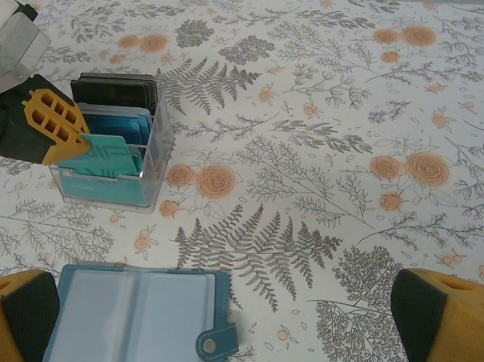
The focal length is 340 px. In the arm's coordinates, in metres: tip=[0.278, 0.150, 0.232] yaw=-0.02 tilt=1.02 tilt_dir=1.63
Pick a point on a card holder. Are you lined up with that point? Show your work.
Card holder: pixel (128, 318)
Where the gripper would land if lowered straight down: (260, 344)
Error right in the picture ≈ -0.113 m
Error up in the picture ≈ 0.022 m
Picture right, in the arm's axes = (cos(yaw), sin(yaw)) = (cos(-0.02), sin(-0.02)) = (1.000, -0.020)
Picture up, in the arm's axes = (-sin(yaw), cos(yaw)) = (0.020, 1.000)
Move = error right · picture right + error up · picture up = -0.113 · (1.000, -0.020) + 0.022 · (0.020, 1.000) = (-0.113, 0.024) m
New position = tip + move = (0.278, 0.150) + (-0.113, 0.024) = (0.165, 0.174) m
Length of the move = √((-0.113)² + 0.024²) = 0.116 m
Lined up (within 0.02 m)? 0.116 ≥ 0.02, so no
